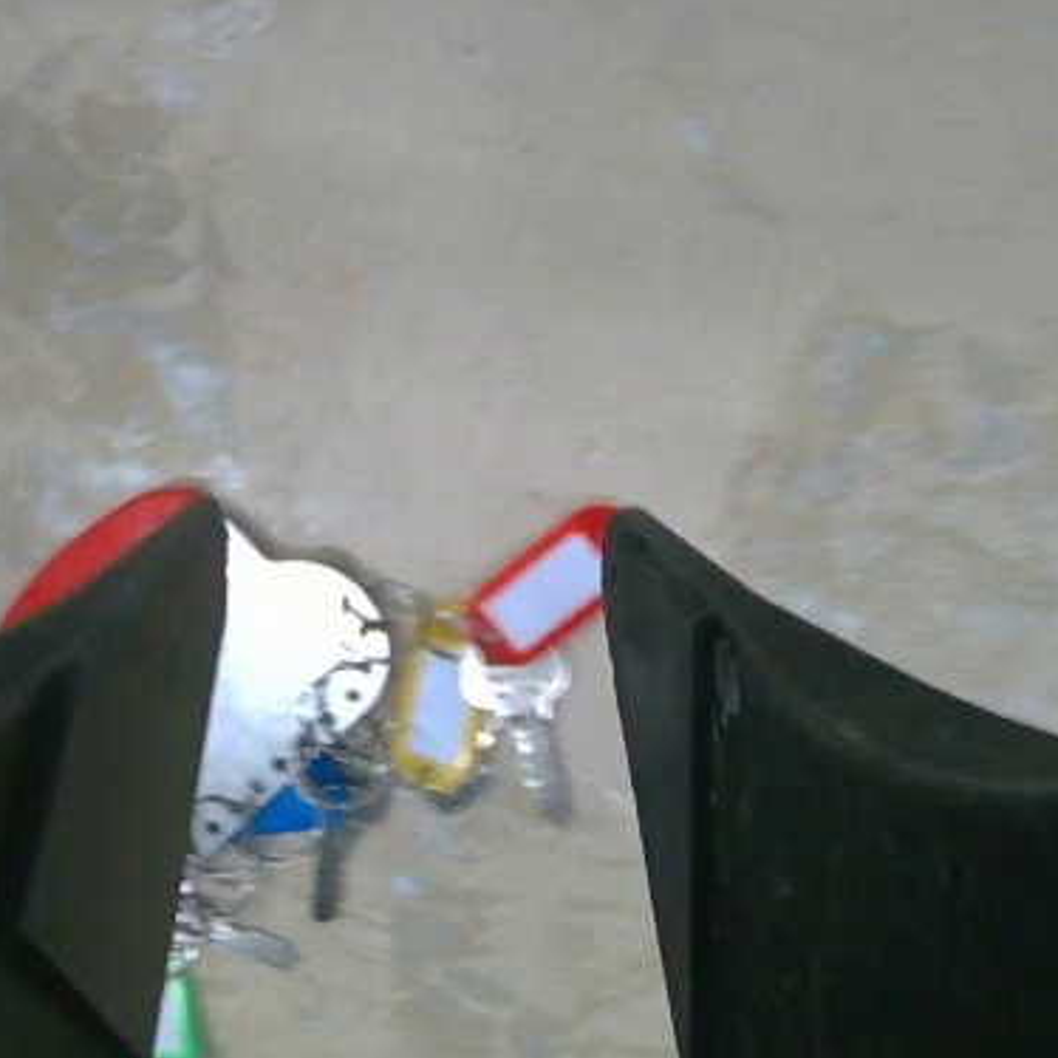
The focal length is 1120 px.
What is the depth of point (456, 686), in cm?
27.7
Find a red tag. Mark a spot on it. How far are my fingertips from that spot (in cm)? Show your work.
Where the fingertips would meet: pixel (400, 534), depth ~ 15.0 cm
Red tag: pixel (544, 598), depth ~ 26.2 cm
Forward = object depth - fingertip depth = 26.2 - 15.0 = 11.2 cm
Right of the fingertips ~ 3.3 cm
Down from the fingertips ~ 2.7 cm
Distance = sqrt(forward**2 + right**2 + down**2) = sqrt(11.2**2 + 3.3**2 + 2.7**2) = 12.0 cm
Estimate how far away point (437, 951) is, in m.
0.29
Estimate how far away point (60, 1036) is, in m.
0.09
